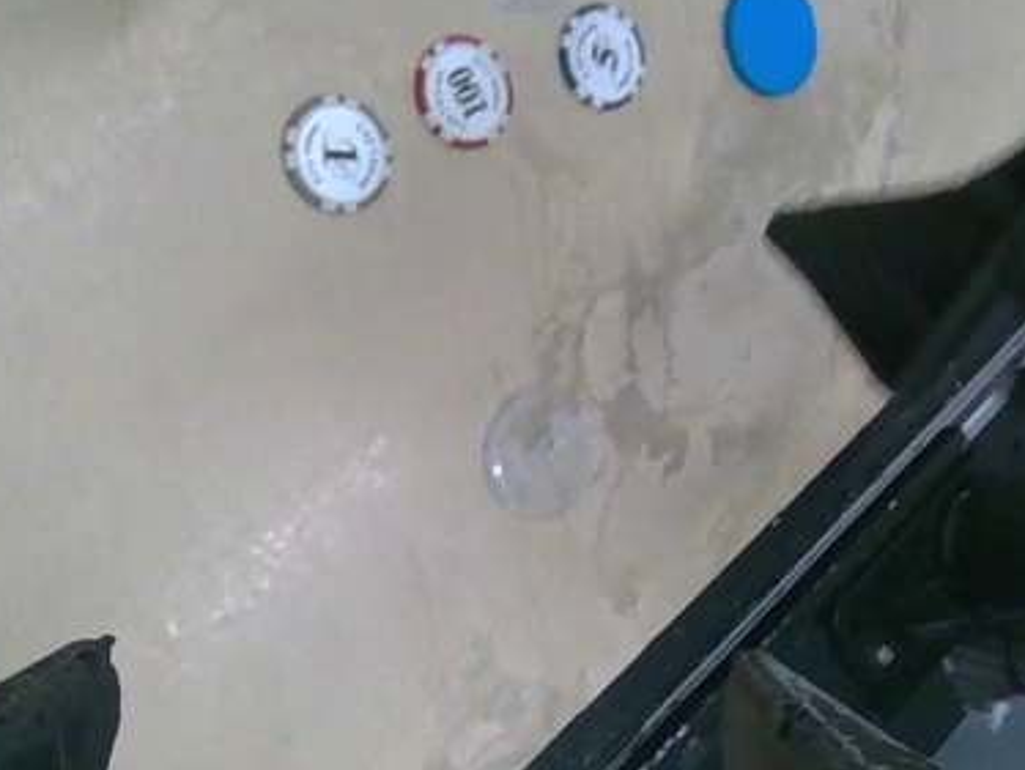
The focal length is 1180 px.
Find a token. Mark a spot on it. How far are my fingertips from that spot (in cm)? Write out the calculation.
Where the fingertips would meet: at (420, 670), depth ≈ 14.8 cm
Token: at (332, 143), depth ≈ 40.3 cm
Forward = object depth − fingertip depth = 40.3 − 14.8 = 25.5 cm
Right of the fingertips ≈ -4.4 cm
Down from the fingertips ≈ -13.8 cm
Straight-line distance = √(forward² + right² + down²) = √(25.5² + (-4.4)² + (-13.8)²) = 29.3 cm
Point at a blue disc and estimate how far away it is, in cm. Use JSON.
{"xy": [768, 15], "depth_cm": 50.0}
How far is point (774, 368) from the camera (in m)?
0.522
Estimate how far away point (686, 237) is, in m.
0.490
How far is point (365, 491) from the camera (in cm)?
42.3
